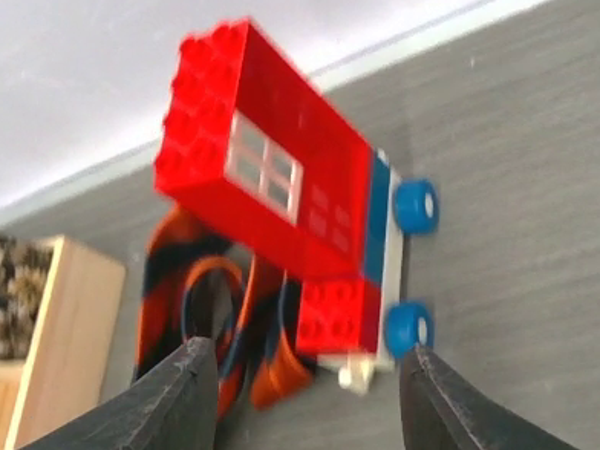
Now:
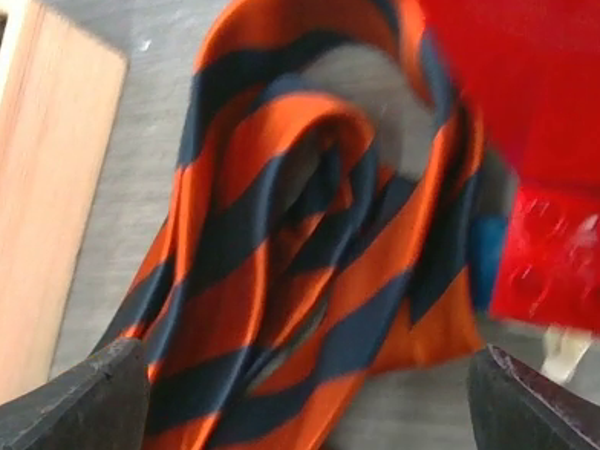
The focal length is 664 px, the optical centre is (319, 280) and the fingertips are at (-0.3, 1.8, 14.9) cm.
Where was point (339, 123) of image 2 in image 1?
[226, 273]
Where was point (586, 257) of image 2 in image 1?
[344, 314]
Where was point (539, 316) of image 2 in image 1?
[325, 349]
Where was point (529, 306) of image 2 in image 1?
[320, 345]
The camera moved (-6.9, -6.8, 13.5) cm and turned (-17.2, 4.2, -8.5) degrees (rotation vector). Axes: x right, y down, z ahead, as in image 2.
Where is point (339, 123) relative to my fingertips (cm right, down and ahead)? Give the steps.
In image 1: (226, 273)
Lens distortion: small
With the camera's turn undone = (226, 273) rotated by (17.2, -4.2, 8.5) degrees = (187, 47)
Disparity in x = 187 - 339 = -152 px
Pixels from centre = 187 - 319 = -132 px
Depth = (focal length * move right - pixels from centre * move ahead) / disparity = (664 * (-6.9) - (-132) * 13.5) / (-152) = (-4581.6 - (-1782)) / (-152) = -2799.6 / (-152) = 18.4 cm
Right of the camera = (x - centre x) * depth / focal length = (339 - 319) * 18.4 / 664 = 0.6 cm
Down from the camera = (y - centre y) * depth / focal length = (123 - 280) * 18.4 / 664 = -4.4 cm
From the fingertips = (right, down, depth) - fingertips = (0.6, -4.4, 18.4) - (-0.3, 1.8, 14.9) = (0.9, -6.2, 3.5) cm
Between the fingers? no
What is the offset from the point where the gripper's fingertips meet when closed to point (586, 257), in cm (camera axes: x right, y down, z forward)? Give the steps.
In image 1: (344, 314)
Lens distortion: small
With the camera's turn undone = (344, 314) rotated by (17.2, -4.2, 8.5) degrees = (305, 112)
Disparity in x = 305 - 586 = -281 px
Pixels from centre = 305 - 319 = -14 px
Depth = (focal length * move right - pixels from centre * move ahead) / disparity = (664 * (-6.9) - (-14) * 13.5) / (-281) = (-4581.6 - (-189)) / (-281) = -4392.6 / (-281) = 15.6 cm
Right of the camera = (x - centre x) * depth / focal length = (586 - 319) * 15.6 / 664 = 6.3 cm
Down from the camera = (y - centre y) * depth / focal length = (257 - 280) * 15.6 / 664 = -0.5 cm
From the fingertips = (right, down, depth) - fingertips = (6.3, -0.5, 15.6) - (-0.3, 1.8, 14.9) = (6.6, -2.3, 0.7) cm
Between the fingers? no
